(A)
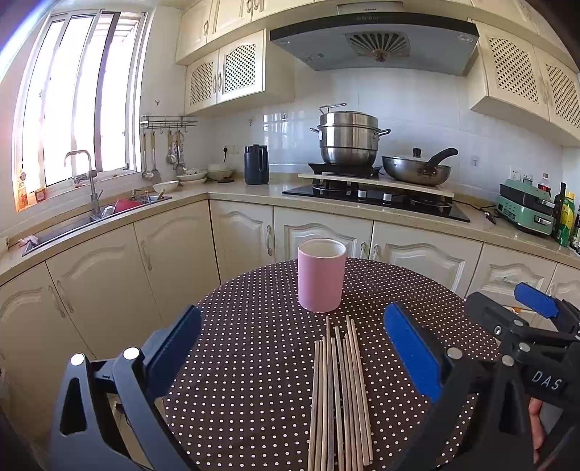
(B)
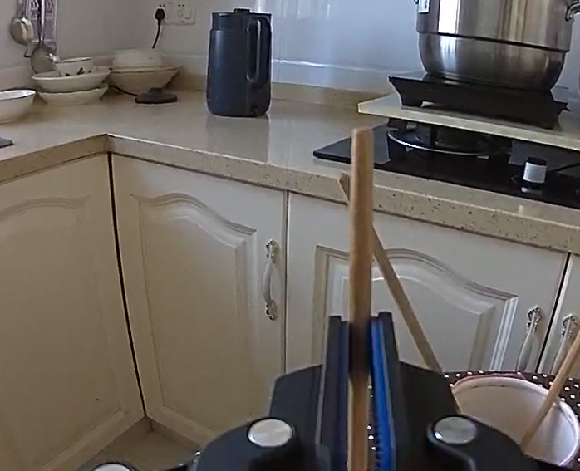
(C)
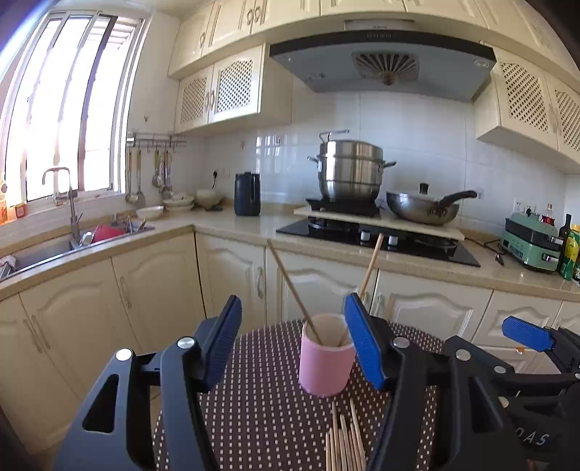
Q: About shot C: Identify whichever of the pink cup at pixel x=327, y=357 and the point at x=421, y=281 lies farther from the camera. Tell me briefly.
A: The point at x=421, y=281.
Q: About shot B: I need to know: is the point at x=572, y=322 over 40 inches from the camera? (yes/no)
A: no
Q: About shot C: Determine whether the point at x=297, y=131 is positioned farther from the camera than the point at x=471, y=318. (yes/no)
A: yes
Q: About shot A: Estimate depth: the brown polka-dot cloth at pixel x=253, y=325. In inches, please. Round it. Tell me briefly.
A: Somewhere near 14 inches.
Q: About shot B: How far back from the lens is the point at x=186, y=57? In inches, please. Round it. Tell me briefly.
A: Around 60 inches.
